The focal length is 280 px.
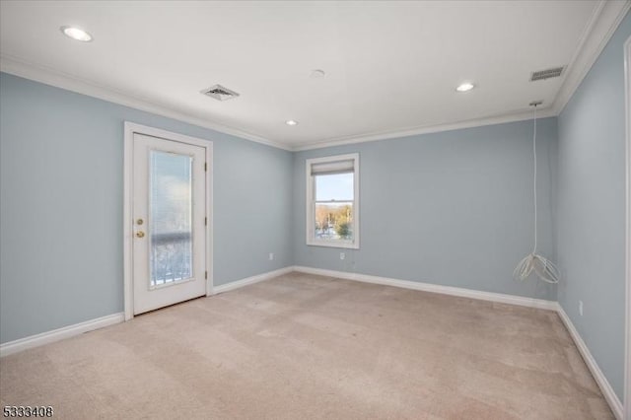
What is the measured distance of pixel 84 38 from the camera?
212 centimetres

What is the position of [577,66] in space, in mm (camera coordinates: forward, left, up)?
(2459, -2280, 1250)

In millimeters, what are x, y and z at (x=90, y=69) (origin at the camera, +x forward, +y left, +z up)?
(2596, 2071, 1292)

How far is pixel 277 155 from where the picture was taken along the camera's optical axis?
541 centimetres

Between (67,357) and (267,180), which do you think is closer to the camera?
(67,357)

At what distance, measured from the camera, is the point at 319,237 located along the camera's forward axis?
553 cm

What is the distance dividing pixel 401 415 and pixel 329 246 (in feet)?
11.9

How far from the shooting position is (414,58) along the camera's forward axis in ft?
7.82

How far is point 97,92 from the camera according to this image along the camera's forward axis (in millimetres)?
2963

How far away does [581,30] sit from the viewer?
201 centimetres

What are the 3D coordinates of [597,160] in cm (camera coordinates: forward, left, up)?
(214, -214, 38)

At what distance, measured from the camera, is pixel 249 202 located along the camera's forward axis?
4.81 m

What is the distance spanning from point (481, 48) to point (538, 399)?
8.45ft

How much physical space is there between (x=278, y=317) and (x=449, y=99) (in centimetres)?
323

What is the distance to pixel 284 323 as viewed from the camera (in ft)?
10.2

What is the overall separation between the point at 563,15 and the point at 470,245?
290cm

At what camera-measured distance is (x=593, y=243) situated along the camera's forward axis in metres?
2.24

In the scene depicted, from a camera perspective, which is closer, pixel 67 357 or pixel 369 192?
pixel 67 357

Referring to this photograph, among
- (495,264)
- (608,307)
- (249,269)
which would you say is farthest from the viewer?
(249,269)

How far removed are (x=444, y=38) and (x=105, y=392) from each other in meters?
3.50

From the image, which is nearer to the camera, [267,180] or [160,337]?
[160,337]

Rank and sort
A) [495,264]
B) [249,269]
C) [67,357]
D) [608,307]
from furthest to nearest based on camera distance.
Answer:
[249,269] > [495,264] > [67,357] > [608,307]

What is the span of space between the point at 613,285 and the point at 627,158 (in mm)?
841
